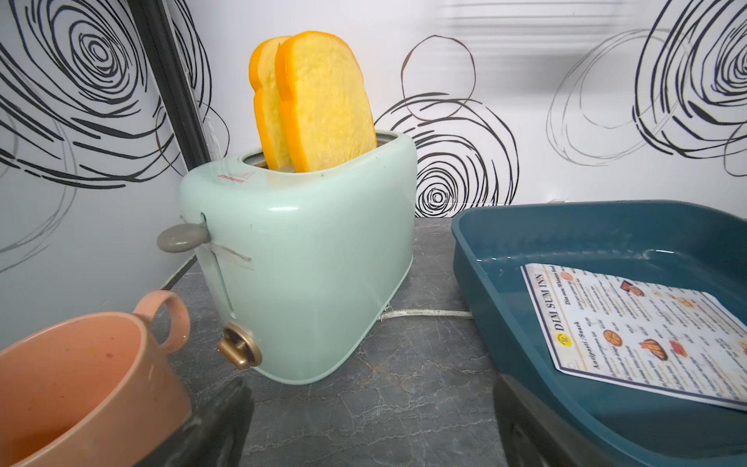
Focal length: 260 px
**Question:** How much lateral travel brings the tool tip in line with the orange ceramic mug?
a) left by 12.8 centimetres b) right by 12.8 centimetres
**Answer:** a

**Question:** Where do I need to move, side to side and up and down, to be pointing at the mint-green plastic toaster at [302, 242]?
a) left by 4.2 centimetres, up by 1.4 centimetres b) right by 4.2 centimetres, up by 1.4 centimetres
**Answer:** a

**Question:** vertical offset, wrist-cam image, gripper line to the orange ceramic mug
a) up by 4.6 centimetres b) down by 4.6 centimetres
**Answer:** b

